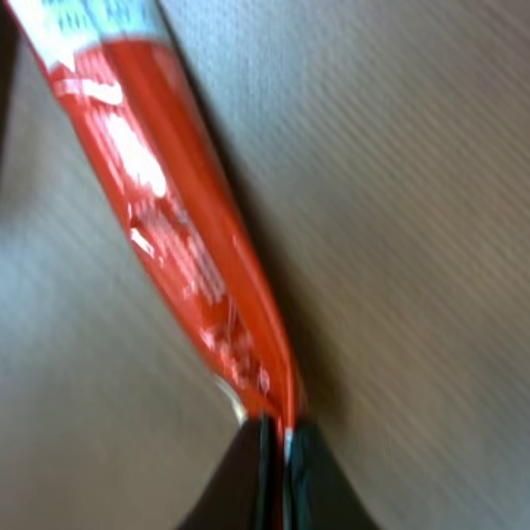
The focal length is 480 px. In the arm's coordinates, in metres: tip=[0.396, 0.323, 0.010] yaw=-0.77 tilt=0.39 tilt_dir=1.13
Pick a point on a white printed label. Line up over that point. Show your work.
White printed label: pixel (68, 27)
Going straight down, the gripper lands at: (291, 404)
Offset right in the picture ~ -0.047 m
Offset up in the picture ~ 0.084 m
Picture right, in the arm's axes = (cos(yaw), sin(yaw)) = (cos(-0.77), sin(-0.77)) = (0.718, -0.696)
Picture up, in the arm's axes = (-sin(yaw), cos(yaw)) = (0.696, 0.718)
Move = offset right * picture right + offset up * picture up = -0.047 * (0.718, -0.696) + 0.084 * (0.696, 0.718) = (0.025, 0.093) m
New position = tip + move = (0.396, 0.323) + (0.025, 0.093) = (0.421, 0.416) m
Length of the move = sqrt(0.025**2 + 0.093**2) = 0.096 m
Already lined up (within 0.02 m)? 0.096 >= 0.02, so no
